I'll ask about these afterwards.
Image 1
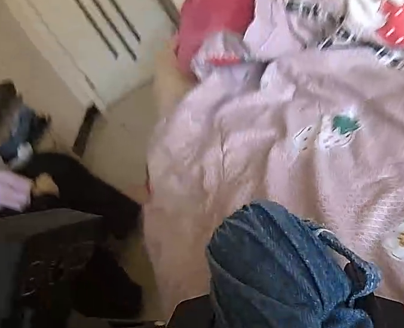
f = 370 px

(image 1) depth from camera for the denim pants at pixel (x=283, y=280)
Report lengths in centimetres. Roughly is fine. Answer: 10 cm
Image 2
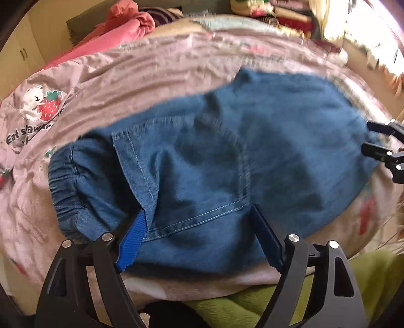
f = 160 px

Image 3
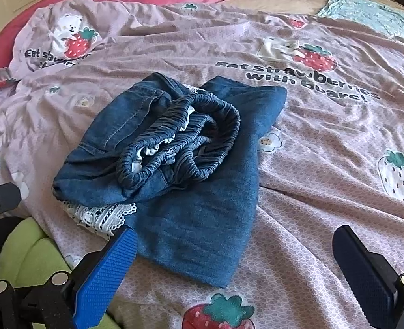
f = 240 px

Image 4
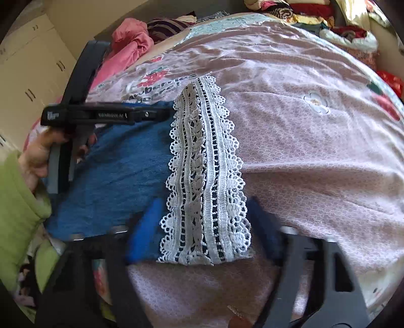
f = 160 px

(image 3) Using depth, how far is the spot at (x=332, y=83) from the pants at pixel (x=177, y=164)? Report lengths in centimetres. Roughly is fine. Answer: 27 cm
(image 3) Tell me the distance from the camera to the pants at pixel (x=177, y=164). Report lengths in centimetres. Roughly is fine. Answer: 19 cm
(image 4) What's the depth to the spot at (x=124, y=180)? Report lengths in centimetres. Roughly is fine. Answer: 16 cm
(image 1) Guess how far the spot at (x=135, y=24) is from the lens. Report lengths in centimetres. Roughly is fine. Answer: 245 cm
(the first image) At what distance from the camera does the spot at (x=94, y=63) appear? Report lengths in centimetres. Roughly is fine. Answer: 259 cm
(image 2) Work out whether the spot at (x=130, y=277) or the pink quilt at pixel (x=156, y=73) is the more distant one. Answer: The pink quilt at pixel (x=156, y=73)
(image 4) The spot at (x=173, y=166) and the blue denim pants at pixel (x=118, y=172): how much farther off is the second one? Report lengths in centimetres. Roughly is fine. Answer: 2 cm
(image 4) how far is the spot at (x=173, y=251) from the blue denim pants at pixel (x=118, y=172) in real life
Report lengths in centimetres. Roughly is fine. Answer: 12 cm
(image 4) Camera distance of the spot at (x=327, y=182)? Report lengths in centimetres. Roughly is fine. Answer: 9 cm
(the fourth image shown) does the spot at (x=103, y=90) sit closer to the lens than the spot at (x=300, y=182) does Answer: No
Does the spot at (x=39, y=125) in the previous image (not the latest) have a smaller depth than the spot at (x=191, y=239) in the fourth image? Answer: No
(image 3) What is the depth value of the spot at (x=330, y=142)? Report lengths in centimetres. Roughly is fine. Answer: 23 cm
